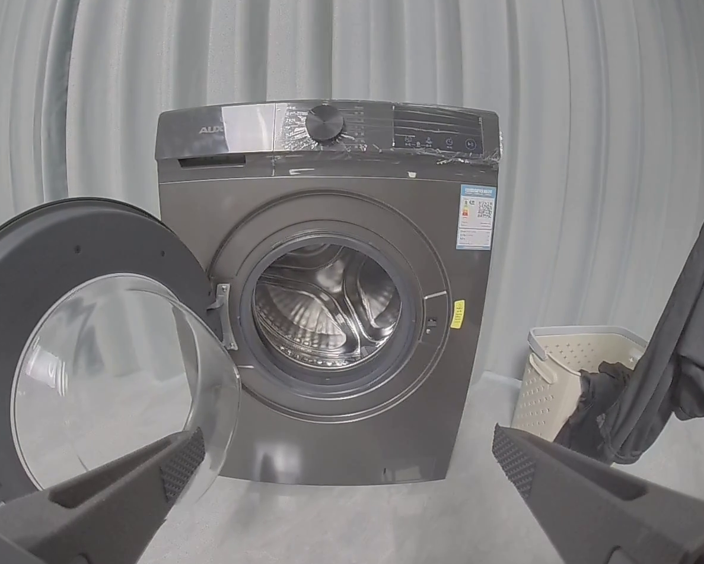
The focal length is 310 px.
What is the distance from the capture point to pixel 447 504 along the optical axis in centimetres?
63.4

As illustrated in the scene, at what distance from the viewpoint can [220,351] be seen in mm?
404

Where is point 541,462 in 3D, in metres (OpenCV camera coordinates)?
(0.054, 0.051, 0.072)

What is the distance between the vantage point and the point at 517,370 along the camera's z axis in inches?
43.40

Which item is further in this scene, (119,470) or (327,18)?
(327,18)

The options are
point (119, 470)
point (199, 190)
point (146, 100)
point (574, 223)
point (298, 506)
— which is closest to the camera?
point (119, 470)

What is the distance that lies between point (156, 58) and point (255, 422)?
3.626 feet

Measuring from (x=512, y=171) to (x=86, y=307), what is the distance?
1.102 meters

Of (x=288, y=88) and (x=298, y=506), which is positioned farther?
(x=288, y=88)

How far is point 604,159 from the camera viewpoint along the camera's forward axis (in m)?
0.842

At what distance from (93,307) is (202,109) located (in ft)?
1.190

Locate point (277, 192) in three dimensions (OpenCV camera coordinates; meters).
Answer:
(-0.121, -0.145, 0.481)

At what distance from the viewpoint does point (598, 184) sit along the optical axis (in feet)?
2.883

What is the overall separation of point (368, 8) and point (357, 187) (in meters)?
0.733

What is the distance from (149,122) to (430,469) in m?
1.298

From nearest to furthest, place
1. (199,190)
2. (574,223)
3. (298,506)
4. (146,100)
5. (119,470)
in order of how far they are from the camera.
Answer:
(119,470) < (199,190) < (298,506) < (146,100) < (574,223)

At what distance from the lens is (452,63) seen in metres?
0.795

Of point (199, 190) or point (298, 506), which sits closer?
point (199, 190)

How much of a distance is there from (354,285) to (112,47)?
3.769 feet

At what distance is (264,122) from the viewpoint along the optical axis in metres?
0.445

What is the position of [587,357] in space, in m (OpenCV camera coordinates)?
(0.733, 0.234, 0.807)

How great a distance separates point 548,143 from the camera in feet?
2.832

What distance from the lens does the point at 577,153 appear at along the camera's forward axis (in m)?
0.859
